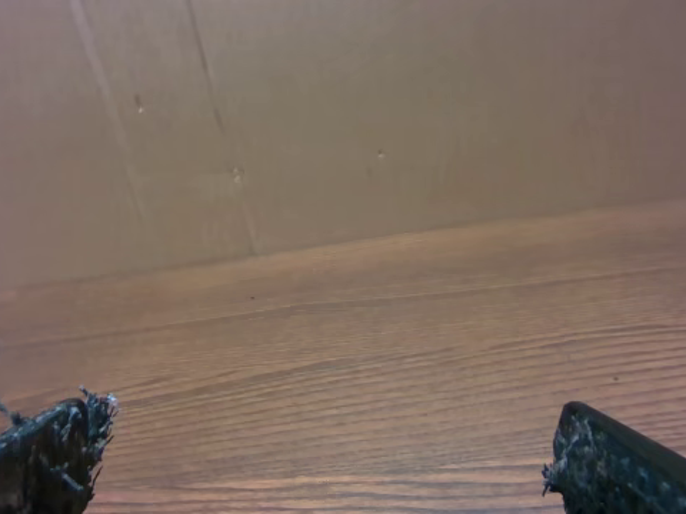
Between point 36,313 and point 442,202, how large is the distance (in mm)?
565

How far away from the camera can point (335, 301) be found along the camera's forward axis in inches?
19.86

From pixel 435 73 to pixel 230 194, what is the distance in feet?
0.992

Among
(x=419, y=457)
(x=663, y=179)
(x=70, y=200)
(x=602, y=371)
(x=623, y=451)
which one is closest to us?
(x=623, y=451)

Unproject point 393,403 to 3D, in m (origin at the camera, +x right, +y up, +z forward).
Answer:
(0.038, -0.112, 0.355)

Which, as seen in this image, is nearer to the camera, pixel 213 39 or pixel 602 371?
pixel 602 371

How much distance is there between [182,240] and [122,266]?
0.350 feet

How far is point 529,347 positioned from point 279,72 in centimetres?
41.4

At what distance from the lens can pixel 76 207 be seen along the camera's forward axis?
64.1 centimetres

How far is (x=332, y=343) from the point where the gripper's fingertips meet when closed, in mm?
345

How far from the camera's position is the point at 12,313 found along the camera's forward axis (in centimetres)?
62.5

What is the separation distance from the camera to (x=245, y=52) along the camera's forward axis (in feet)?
1.797

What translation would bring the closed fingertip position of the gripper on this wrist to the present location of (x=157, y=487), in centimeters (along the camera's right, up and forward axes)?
(-12.7, -12.7, 22.4)

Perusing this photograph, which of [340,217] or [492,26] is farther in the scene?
[340,217]

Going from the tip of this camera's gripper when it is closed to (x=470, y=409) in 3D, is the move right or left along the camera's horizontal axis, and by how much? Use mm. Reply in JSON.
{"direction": "right", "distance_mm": 95}

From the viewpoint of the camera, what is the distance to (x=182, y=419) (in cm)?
37.8

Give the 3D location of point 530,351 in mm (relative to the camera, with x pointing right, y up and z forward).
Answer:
(153, -77, 381)

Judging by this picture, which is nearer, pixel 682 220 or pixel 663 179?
pixel 682 220

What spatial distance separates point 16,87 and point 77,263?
25.0cm

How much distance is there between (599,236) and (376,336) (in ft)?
0.979

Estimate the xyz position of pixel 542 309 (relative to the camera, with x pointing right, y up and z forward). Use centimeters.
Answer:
(18.3, -4.8, 43.0)

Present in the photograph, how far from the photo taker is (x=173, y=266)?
67.4 centimetres

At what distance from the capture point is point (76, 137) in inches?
23.56

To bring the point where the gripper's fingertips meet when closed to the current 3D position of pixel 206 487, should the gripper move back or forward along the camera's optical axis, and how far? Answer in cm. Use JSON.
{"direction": "forward", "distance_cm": 21.7}

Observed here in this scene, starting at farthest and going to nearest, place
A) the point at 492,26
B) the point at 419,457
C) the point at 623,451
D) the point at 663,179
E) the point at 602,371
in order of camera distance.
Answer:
the point at 663,179 → the point at 492,26 → the point at 602,371 → the point at 419,457 → the point at 623,451

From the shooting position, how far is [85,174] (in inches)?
24.41

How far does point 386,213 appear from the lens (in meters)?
0.627
